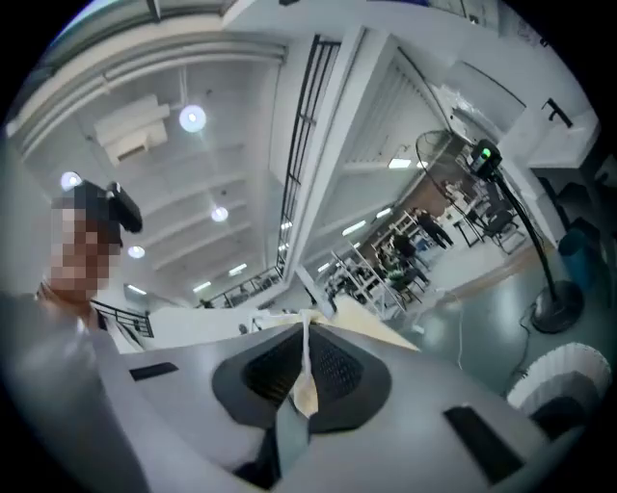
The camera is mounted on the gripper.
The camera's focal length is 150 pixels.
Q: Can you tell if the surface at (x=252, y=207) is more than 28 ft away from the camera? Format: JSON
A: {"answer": false}
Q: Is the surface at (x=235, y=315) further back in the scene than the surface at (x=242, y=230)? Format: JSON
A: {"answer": false}
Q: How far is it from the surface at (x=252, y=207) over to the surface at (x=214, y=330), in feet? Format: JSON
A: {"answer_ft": 15.6}
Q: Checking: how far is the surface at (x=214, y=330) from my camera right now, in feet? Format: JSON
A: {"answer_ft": 11.8}
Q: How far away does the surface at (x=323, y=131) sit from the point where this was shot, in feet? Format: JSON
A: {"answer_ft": 5.3}
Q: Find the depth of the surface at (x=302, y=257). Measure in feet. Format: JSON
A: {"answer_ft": 14.5}
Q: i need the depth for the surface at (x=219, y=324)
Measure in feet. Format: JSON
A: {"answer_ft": 12.6}
